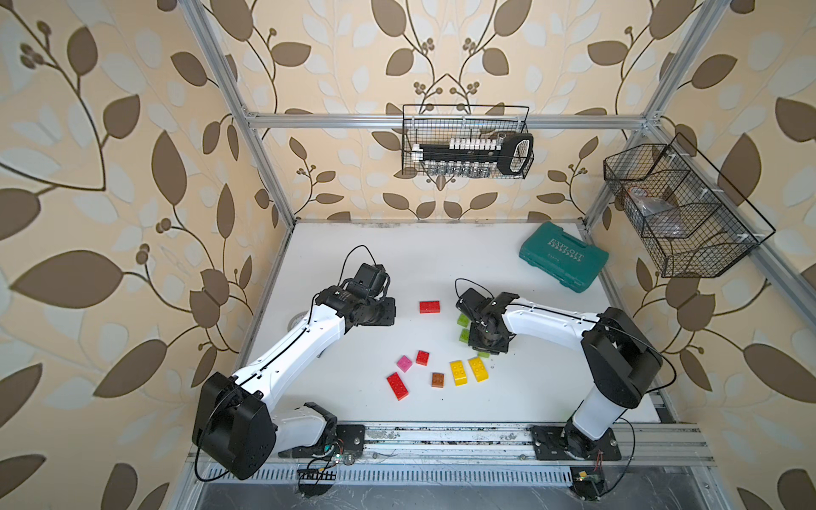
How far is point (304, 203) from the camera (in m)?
1.212
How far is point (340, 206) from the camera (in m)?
1.207
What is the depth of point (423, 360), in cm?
87.0
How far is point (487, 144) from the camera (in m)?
0.828
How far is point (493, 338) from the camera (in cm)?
74.0
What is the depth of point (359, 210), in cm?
122.6
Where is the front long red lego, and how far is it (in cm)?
(394, 380), 83.5 cm
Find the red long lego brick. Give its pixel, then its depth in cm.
(426, 307), 97.3 cm
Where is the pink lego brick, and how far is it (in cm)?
(404, 363), 86.7 cm
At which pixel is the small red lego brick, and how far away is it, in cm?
(423, 358), 87.4 cm
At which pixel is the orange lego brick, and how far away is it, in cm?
(437, 379), 83.7 cm
